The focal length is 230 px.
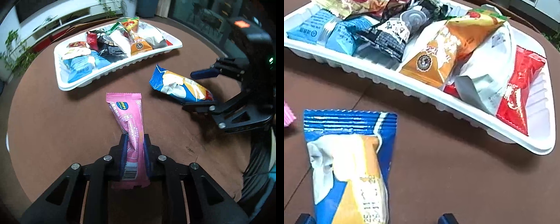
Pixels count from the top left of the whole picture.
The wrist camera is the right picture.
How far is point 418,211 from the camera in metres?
0.119

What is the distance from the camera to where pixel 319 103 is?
0.156m

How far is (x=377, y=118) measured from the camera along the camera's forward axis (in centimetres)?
12.5

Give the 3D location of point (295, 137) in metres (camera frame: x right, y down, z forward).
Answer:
(-0.084, 0.015, 0.133)

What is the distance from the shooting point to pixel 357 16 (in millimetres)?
197

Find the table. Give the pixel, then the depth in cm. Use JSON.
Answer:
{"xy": [503, 198], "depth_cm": 13.6}

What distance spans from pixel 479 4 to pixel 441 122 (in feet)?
1.026

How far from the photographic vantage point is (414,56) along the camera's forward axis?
0.166m

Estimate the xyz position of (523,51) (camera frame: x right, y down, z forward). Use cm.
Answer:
(10.8, -6.7, 21.3)

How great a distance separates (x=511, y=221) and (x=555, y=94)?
7.00 inches

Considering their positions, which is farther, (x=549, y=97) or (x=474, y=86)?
(x=549, y=97)

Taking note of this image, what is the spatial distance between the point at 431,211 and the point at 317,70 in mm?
148

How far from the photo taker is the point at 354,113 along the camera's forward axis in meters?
0.122

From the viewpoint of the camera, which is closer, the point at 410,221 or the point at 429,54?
the point at 410,221

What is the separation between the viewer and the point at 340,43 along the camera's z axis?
0.576 ft

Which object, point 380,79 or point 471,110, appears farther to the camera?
point 380,79

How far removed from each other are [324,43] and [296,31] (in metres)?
0.035

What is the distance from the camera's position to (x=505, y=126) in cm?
14.2
